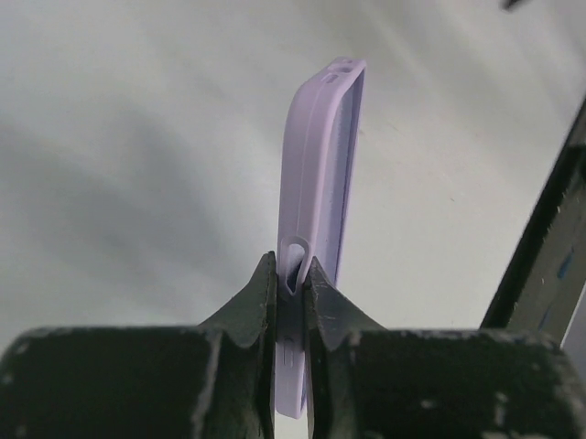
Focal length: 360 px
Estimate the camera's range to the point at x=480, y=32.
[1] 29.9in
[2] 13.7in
2
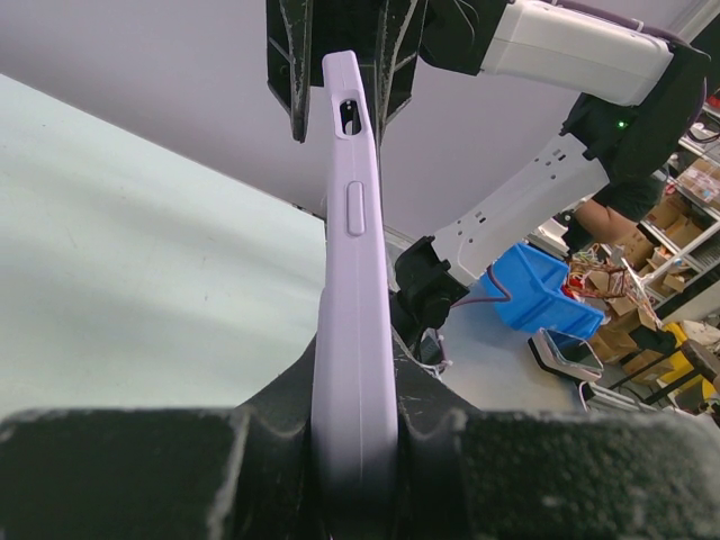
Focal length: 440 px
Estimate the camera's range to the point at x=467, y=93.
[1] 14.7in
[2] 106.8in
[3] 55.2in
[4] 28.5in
4
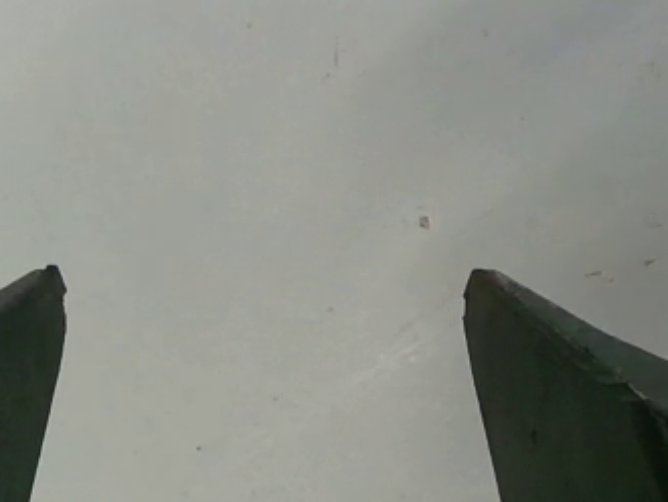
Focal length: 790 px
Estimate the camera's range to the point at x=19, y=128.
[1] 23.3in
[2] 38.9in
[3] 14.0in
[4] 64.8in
3
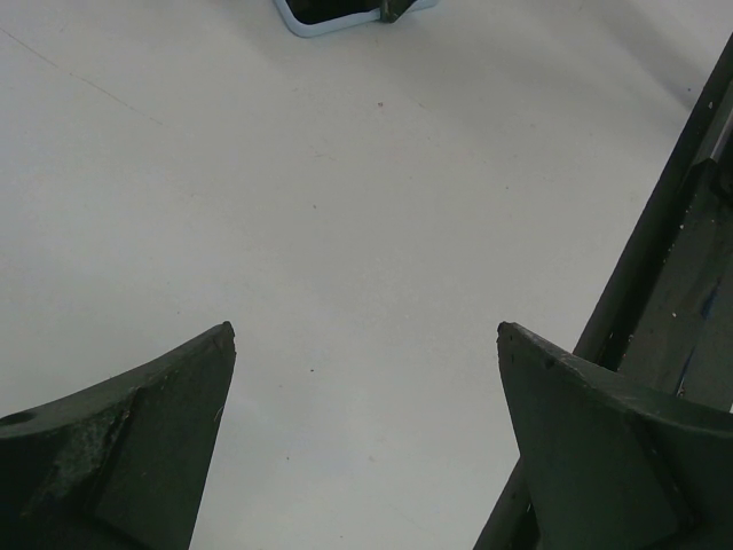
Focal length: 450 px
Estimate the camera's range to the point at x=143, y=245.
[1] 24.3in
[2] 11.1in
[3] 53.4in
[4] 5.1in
2
